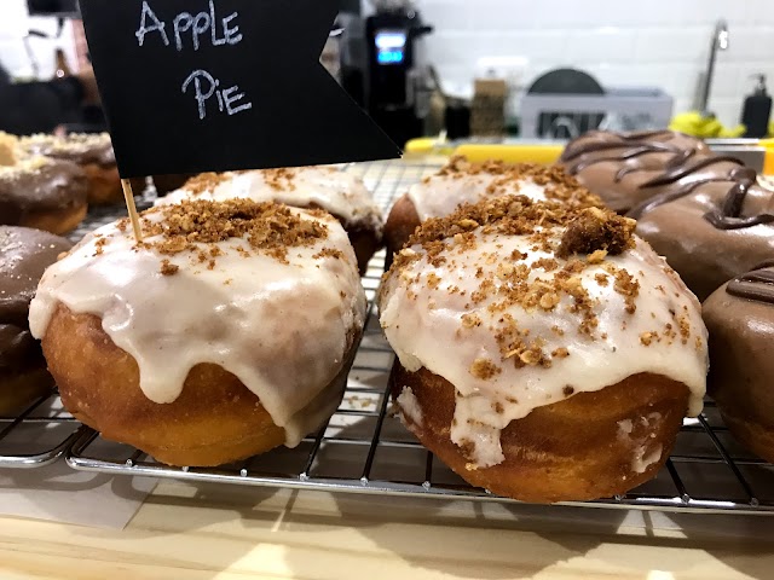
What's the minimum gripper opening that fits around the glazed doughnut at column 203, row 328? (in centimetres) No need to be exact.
Approximately 9 centimeters

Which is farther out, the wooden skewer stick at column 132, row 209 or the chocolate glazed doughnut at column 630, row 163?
The chocolate glazed doughnut

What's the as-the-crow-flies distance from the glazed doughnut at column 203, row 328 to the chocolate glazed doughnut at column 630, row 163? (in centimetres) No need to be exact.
Approximately 24 centimeters

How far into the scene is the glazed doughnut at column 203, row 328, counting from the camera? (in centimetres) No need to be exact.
Approximately 29 centimeters

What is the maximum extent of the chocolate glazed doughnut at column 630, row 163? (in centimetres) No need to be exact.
Approximately 7 centimeters

